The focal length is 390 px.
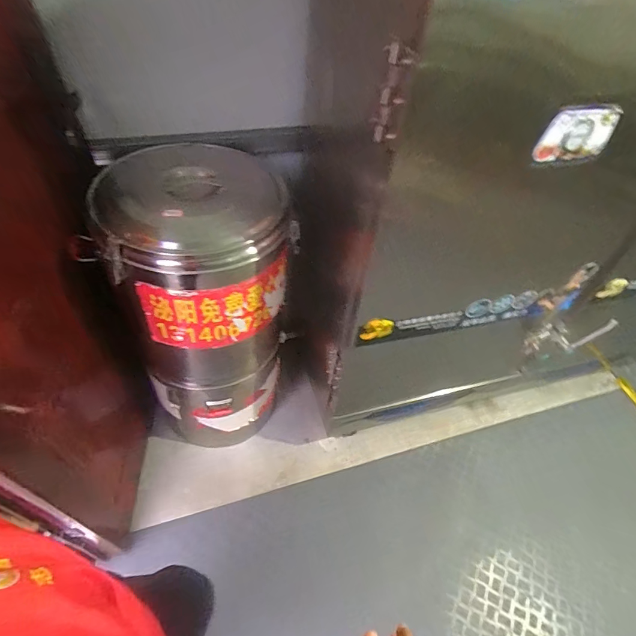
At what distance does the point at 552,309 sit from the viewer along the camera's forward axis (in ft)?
3.506

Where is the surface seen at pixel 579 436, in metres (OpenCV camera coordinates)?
(0.998, 0.452, 1.502)

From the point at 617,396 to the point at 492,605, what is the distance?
98.2 centimetres

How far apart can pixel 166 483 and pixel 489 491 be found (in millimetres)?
1098

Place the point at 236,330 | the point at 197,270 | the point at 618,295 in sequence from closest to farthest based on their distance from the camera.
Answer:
the point at 197,270
the point at 236,330
the point at 618,295

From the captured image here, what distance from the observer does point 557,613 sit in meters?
1.154

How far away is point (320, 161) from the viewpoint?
113.0 cm

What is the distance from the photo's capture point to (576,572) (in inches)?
48.50

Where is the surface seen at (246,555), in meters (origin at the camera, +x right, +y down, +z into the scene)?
(-0.220, 0.733, 1.215)

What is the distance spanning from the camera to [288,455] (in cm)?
139.2

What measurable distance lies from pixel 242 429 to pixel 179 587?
2.087 feet

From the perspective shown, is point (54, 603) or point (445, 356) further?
point (445, 356)

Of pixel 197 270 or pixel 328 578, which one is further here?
pixel 328 578

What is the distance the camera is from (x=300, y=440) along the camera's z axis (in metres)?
1.434

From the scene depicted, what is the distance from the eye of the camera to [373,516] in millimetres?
1298

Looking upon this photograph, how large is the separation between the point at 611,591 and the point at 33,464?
171.2cm

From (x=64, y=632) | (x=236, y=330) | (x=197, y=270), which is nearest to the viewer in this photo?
(x=64, y=632)

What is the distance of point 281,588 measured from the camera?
117.1 cm

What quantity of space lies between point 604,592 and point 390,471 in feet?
2.356

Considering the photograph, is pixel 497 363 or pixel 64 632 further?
pixel 497 363

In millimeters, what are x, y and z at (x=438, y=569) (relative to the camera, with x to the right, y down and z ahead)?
(372, 775, 1212)

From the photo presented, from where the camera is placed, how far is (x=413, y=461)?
4.623 feet

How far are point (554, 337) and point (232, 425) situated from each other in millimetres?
1049
